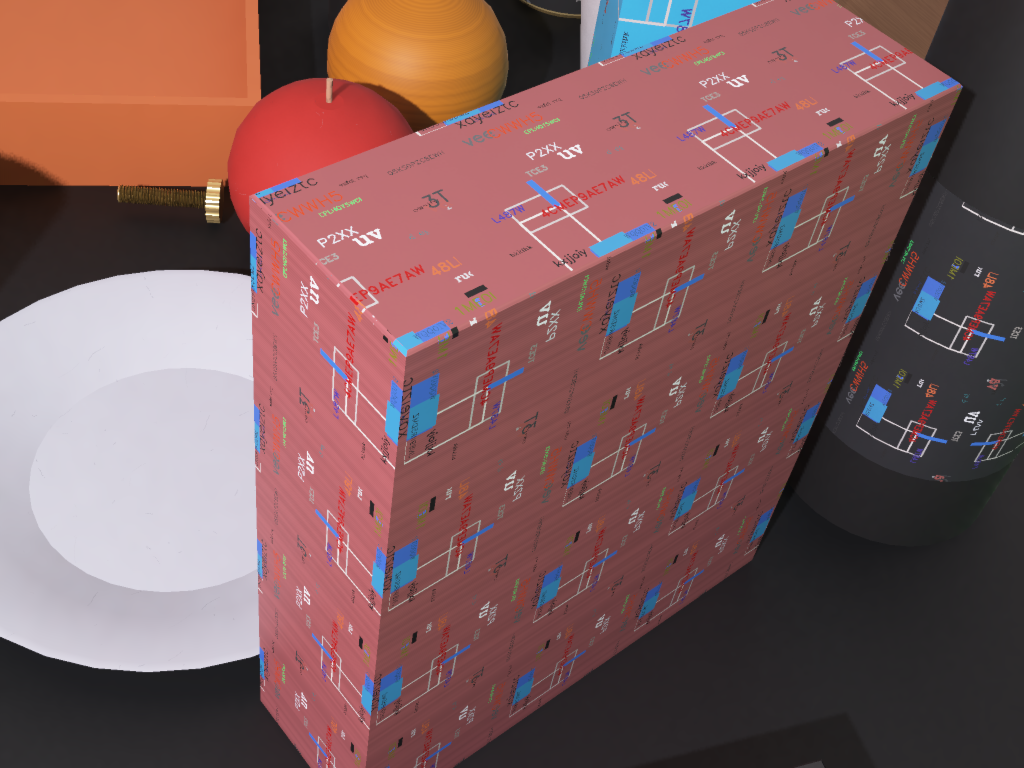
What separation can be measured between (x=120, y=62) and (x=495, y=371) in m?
0.443

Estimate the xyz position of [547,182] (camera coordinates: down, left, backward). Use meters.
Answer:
(-0.044, -0.008, -0.292)

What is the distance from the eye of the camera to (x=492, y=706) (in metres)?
0.411

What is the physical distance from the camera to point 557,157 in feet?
0.979

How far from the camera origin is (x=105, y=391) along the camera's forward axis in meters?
0.506

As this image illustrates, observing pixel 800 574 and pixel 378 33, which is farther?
pixel 378 33

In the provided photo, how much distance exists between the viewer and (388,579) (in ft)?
1.009

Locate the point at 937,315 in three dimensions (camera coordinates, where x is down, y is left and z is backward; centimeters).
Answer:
(-2.2, -13.8, -43.0)

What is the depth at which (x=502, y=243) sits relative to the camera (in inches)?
10.88

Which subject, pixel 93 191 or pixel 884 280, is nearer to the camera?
pixel 884 280

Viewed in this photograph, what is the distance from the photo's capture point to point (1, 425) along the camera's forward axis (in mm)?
481

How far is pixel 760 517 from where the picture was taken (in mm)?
467

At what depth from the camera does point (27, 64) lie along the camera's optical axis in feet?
2.095

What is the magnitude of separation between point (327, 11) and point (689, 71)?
1.384 ft

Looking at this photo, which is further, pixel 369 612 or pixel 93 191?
pixel 93 191

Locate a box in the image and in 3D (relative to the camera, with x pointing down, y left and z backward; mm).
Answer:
(558, 366), at (-4, -10, -295)

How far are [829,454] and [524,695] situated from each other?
0.154 m

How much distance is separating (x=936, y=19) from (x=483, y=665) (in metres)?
2.336
